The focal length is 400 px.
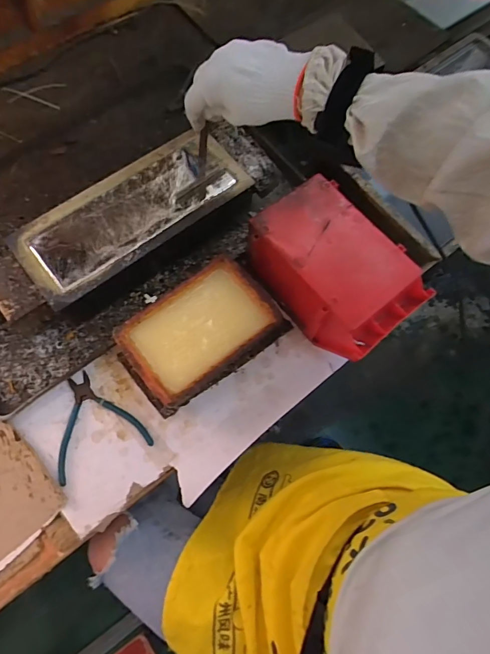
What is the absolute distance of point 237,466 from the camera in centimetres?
67.9

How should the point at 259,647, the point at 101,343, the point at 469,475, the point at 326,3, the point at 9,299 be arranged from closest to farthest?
the point at 259,647 < the point at 9,299 < the point at 101,343 < the point at 326,3 < the point at 469,475

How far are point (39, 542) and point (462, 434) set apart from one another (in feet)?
4.676

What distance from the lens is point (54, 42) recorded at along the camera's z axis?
830 mm

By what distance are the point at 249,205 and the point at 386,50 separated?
1.974 feet

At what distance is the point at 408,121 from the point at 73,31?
836 millimetres

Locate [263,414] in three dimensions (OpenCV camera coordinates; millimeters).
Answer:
(26, 124, 570)

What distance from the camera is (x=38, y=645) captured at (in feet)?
3.914

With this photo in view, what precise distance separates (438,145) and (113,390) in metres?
0.495

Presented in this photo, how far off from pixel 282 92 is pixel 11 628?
1.557 m

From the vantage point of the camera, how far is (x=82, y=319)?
0.610 metres

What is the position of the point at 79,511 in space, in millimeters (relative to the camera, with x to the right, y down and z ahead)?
(-218, 243, 528)

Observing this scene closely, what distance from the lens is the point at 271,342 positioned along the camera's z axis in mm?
621

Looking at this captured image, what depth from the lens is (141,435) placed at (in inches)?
22.22

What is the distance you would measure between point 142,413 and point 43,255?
260 mm

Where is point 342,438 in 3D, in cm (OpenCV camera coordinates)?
(35.1, 40.1, 144.2)

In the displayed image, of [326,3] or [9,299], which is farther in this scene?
[326,3]

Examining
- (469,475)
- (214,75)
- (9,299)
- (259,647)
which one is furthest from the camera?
(469,475)

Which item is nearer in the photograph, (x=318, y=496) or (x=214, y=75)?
(x=214, y=75)

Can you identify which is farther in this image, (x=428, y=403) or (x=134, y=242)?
(x=428, y=403)

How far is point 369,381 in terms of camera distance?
1.484 metres

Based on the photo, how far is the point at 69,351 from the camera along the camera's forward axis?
0.595m

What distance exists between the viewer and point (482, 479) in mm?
1346
